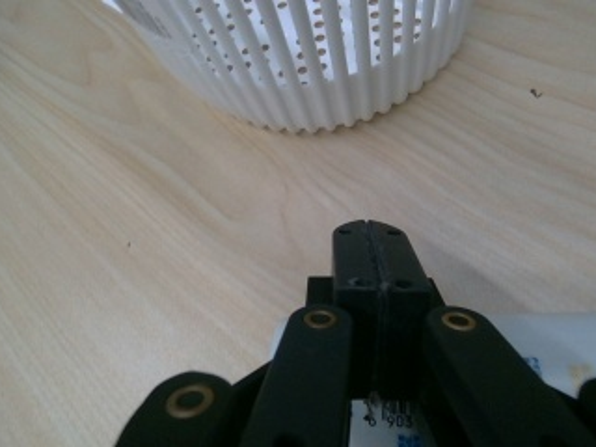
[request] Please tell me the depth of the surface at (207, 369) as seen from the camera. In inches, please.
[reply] 5.4 inches
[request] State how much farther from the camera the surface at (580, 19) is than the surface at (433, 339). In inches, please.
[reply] 3.6 inches
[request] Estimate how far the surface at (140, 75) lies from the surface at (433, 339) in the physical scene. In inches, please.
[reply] 7.4 inches
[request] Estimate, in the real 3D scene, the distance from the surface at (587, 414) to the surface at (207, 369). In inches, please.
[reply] 4.4 inches
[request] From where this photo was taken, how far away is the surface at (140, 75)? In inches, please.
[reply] 7.8 inches
